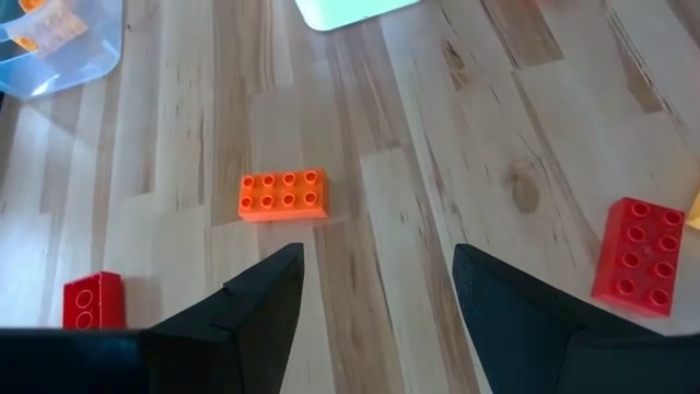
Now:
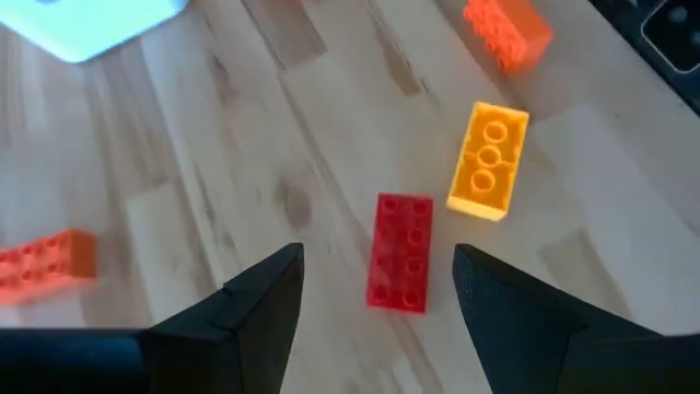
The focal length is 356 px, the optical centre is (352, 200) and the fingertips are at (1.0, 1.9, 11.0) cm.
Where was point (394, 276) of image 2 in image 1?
[642, 275]
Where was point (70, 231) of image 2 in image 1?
[321, 171]
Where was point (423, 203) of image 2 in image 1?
[678, 214]
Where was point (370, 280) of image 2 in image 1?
[606, 273]
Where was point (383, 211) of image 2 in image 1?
[633, 213]
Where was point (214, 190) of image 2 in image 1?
[444, 164]
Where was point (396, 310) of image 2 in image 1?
[638, 306]
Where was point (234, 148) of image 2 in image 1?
[465, 129]
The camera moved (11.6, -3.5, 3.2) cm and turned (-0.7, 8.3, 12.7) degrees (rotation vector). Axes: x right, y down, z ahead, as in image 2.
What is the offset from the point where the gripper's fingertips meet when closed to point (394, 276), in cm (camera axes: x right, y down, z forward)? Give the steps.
Match in image 1: (642, 275)
Lens distortion: small
With the camera's turn undone = (642, 275) rotated by (0.7, -8.3, -12.7) degrees = (572, 210)
Disparity in x = 572 - 394 = 178 px
Pixels from centre = 572 - 352 = 220 px
Depth = (focal length * move right - pixels from centre * move ahead) / disparity = (356 * 11.6 - 220 * 3.2) / 178 = (4129.6 - 704) / 178 = 3425.6 / 178 = 19.2 cm
Right of the camera = (x - centre x) * depth / focal length = (394 - 352) * 19.2 / 356 = 2.3 cm
Down from the camera = (y - centre y) * depth / focal length = (276 - 200) * 19.2 / 356 = 4.1 cm
Offset = (right, down, depth) - fingertips = (2.3, 4.1, 19.2) - (1.0, 1.9, 11.0) = (1.3, 2.2, 8.2) cm
Between the fingers? no
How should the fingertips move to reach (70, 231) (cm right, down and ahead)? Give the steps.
Match in image 1: (321, 171)
Lens distortion: small
With the camera's turn undone = (321, 171) rotated by (0.7, -8.3, -12.7) degrees = (262, 179)
Disparity in x = 262 - 70 = 192 px
Pixels from centre = 262 - 352 = -90 px
Depth = (focal length * move right - pixels from centre * move ahead) / disparity = (356 * 11.6 - (-90) * 3.2) / 192 = (4129.6 - (-288)) / 192 = 4417.6 / 192 = 23.0 cm
Right of the camera ≈ -18.5 cm
Down from the camera ≈ 2.0 cm
Offset = (right, down, depth) - fingertips = (-18.5, 2.0, 23.0) - (1.0, 1.9, 11.0) = (-19.5, 0.1, 12.0) cm
Between the fingers? no
